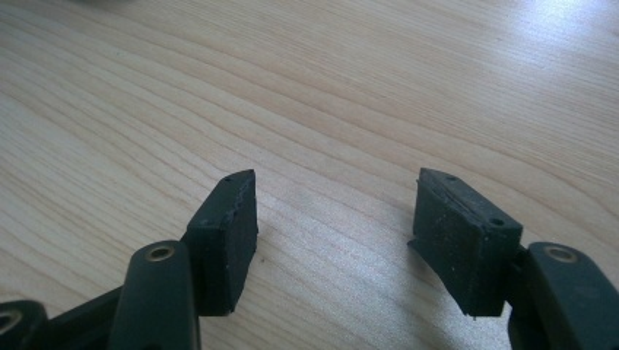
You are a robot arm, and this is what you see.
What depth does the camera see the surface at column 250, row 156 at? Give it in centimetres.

I'd estimate 12.9 centimetres.

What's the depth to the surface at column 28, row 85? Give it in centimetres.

Its depth is about 16.1 centimetres.

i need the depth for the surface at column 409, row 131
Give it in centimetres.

Roughly 13.2 centimetres from the viewpoint.

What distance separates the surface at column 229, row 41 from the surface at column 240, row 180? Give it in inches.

Roughly 4.4 inches.

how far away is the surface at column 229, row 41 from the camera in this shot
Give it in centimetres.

Looks like 16.9 centimetres.

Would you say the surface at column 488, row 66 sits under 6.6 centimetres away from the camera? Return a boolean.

False

